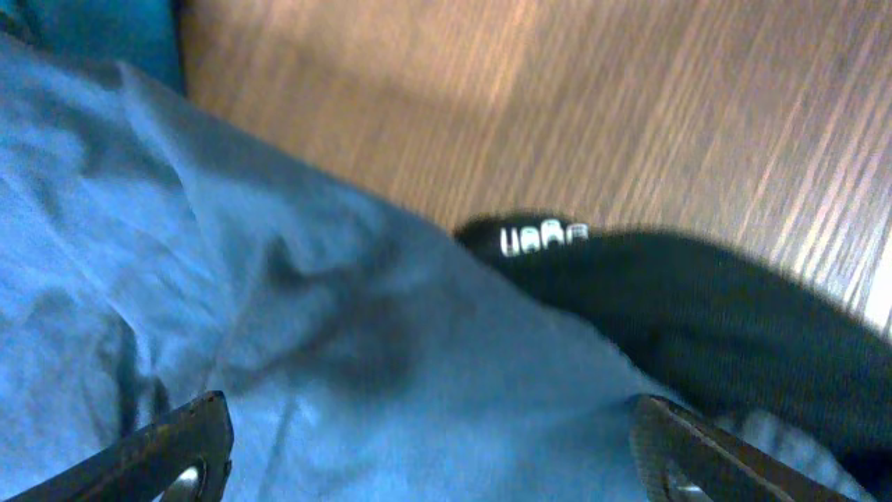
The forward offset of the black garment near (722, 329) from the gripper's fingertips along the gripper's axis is 4.3 cm.
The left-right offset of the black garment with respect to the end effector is 8.6 cm right.
